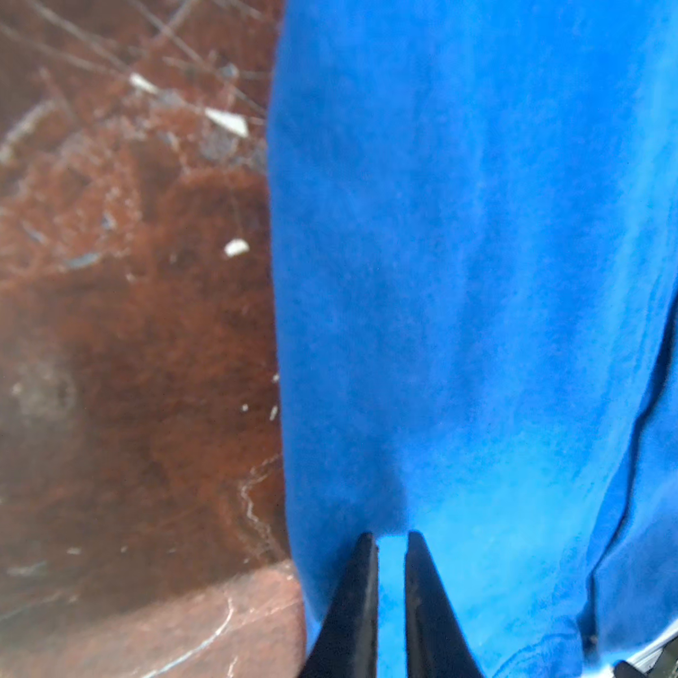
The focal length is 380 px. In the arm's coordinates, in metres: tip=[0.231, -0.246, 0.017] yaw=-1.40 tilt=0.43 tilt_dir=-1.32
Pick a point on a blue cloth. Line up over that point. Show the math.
Blue cloth: pixel (495, 264)
Spot straight below the gripper: (373, 532)
Gap right in the picture ≈ 0.028 m
Gap up in the picture ≈ 0.064 m
Picture right, in the arm's axes = (cos(yaw), sin(yaw)) = (cos(-1.40), sin(-1.40)) = (0.170, -0.985)
Picture up, in the arm's axes = (-sin(yaw), cos(yaw)) = (0.985, 0.170)
Move = gap right · picture right + gap up · picture up = 0.028 · (0.170, -0.985) + 0.064 · (0.985, 0.170) = (0.068, -0.017) m
Goal = tip + move = (0.231, -0.246) + (0.068, -0.017) = (0.299, -0.263) m
Distance to move = √(0.068² + (-0.017)²) = 0.070 m
Already lined up (within 0.02 m)? 0.070 ≥ 0.02, so no
